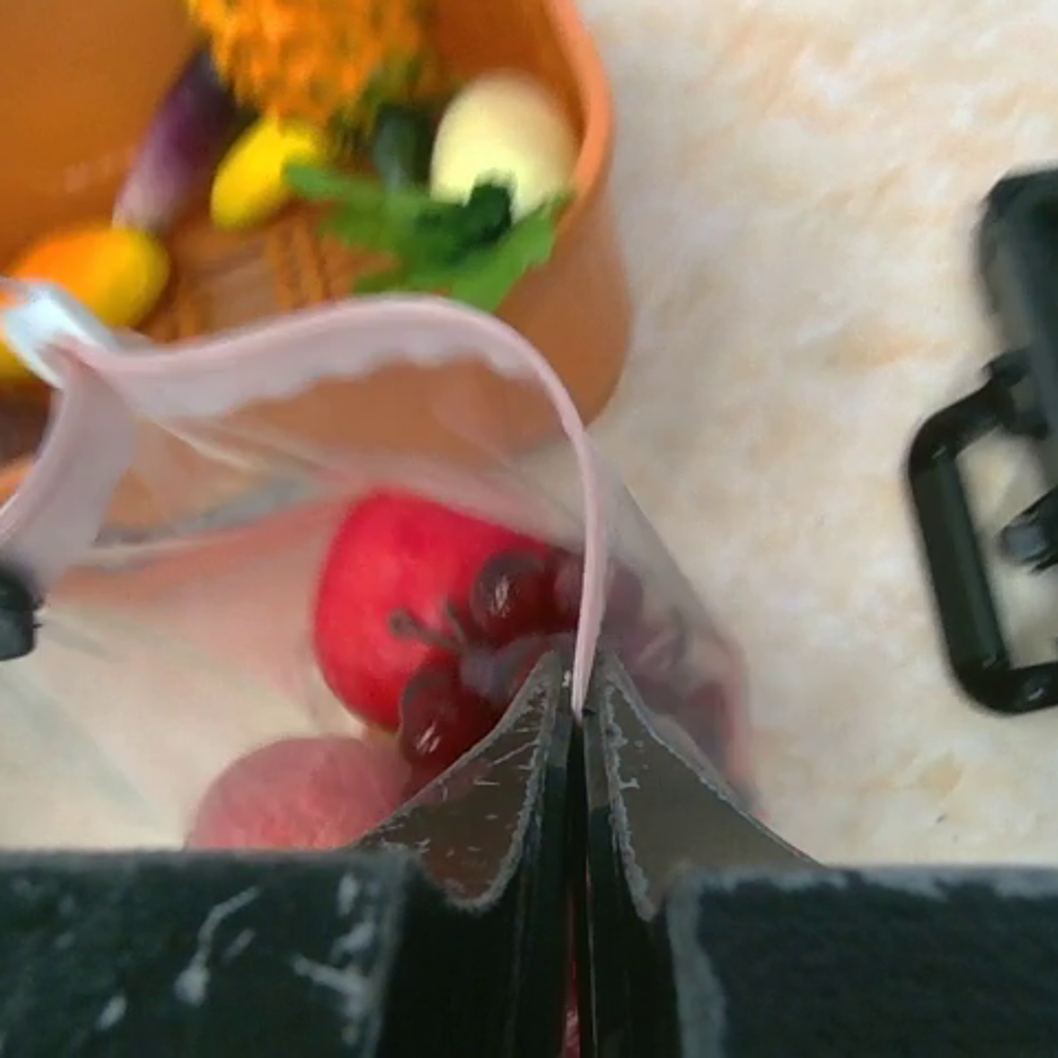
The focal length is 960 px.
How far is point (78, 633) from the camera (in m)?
0.503
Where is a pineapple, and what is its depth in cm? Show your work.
Position in the image: (316, 56)
Edge pixels: (219, 69), (426, 69)
Apparent size = 426 − 219 = 207 px
True size ≈ 8.6 cm
Depth = focal length × true size / apparent size = 960 × 8.6 / 207 = 39.9 cm
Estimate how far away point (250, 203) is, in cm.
52.1
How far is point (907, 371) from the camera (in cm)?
46.3
